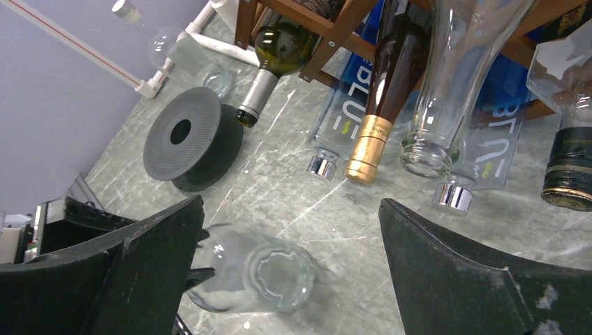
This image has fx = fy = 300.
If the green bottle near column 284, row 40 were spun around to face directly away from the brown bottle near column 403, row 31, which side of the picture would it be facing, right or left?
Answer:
Left.
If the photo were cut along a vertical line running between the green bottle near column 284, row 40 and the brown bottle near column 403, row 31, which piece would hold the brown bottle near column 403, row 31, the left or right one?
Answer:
Right.
